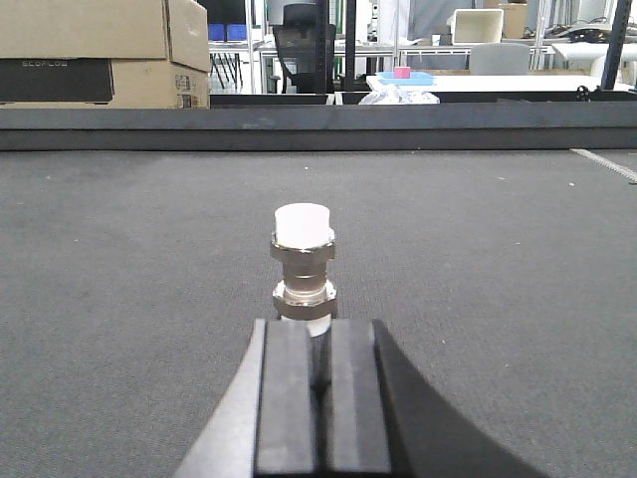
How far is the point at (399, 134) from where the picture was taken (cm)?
approximately 93.0 cm
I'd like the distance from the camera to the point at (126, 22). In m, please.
approximately 0.861 m
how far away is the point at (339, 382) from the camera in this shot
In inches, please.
approximately 3.5 in
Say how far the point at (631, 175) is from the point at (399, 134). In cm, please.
approximately 37.9 cm
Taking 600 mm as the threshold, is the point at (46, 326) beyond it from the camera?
no
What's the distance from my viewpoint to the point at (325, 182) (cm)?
approximately 75.1 cm
